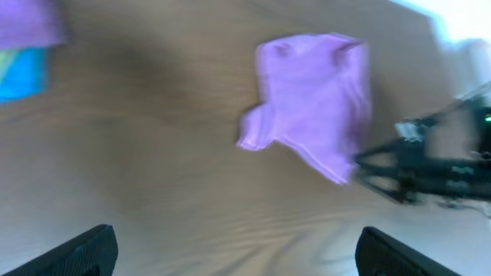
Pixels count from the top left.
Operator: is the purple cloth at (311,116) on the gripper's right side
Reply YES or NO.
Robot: YES
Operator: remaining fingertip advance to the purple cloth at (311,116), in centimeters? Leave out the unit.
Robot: 37.6
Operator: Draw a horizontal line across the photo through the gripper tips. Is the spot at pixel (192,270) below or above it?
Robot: below
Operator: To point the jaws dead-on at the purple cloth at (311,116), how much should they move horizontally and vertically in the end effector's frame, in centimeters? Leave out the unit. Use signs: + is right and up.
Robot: (13.9, -8.8)
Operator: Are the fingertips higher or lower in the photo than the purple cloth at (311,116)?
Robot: lower
